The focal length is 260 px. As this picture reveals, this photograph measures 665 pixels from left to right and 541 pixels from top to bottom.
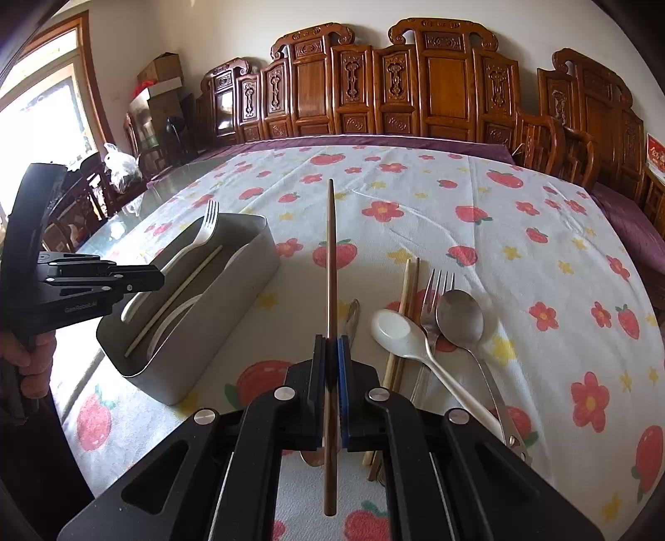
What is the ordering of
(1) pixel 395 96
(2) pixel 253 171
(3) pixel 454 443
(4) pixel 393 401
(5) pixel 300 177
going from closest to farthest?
1. (3) pixel 454 443
2. (4) pixel 393 401
3. (5) pixel 300 177
4. (2) pixel 253 171
5. (1) pixel 395 96

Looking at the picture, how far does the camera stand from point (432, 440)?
2.51 inches

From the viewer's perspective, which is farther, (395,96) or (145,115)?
(145,115)

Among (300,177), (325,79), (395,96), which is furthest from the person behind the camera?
(325,79)

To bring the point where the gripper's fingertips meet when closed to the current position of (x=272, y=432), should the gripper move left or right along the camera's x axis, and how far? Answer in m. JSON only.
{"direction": "left", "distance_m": 0.017}

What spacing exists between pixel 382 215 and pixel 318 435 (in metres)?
0.30

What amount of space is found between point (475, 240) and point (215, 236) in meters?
0.33

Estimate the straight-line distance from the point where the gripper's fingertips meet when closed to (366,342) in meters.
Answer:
0.08

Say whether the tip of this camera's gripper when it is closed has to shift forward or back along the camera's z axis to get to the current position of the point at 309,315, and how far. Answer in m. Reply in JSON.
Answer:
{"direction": "forward", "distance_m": 0.100}

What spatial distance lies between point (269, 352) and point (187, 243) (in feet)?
0.61

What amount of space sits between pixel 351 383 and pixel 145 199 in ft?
3.00

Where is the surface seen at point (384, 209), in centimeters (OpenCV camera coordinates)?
(7.4, -10.0, 34.2)

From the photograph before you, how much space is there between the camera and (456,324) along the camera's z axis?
187 mm

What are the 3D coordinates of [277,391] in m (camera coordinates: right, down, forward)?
(-0.018, 0.037, 0.079)

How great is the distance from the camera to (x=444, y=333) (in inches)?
7.33

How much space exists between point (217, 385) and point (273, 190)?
36.5cm

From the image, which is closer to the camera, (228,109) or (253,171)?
(253,171)

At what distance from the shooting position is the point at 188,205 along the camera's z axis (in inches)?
19.46

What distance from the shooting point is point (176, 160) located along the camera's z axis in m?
1.50

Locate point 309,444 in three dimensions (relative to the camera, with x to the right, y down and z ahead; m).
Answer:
(-0.007, 0.049, 0.066)

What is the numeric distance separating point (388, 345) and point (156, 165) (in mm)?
1962

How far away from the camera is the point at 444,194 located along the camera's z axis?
0.35 metres

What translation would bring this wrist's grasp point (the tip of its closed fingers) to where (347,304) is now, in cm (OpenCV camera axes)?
(1.4, -1.6, 10.3)

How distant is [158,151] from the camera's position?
53.53 inches

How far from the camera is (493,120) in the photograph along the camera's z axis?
0.80 m

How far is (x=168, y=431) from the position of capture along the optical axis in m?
0.16

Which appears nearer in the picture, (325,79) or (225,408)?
(225,408)
